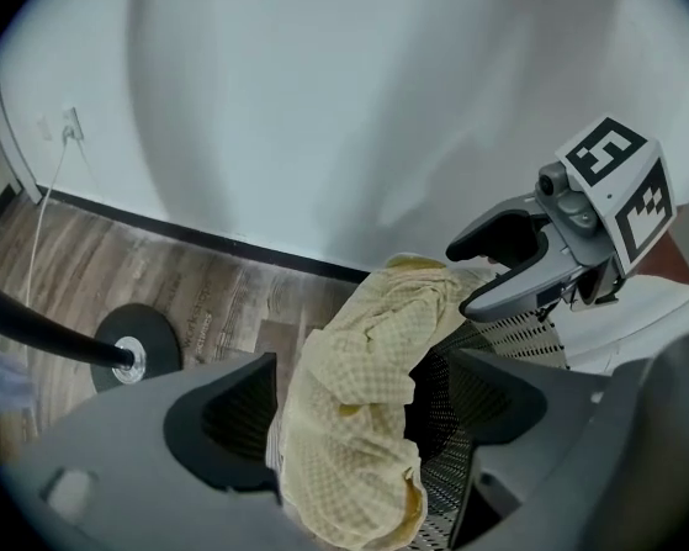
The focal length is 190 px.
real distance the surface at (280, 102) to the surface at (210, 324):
48 cm
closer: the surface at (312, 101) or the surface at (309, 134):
the surface at (312, 101)
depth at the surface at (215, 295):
45 cm
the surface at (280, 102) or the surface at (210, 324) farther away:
the surface at (210, 324)
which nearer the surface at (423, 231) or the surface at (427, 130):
the surface at (427, 130)
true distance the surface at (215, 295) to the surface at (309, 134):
44 cm
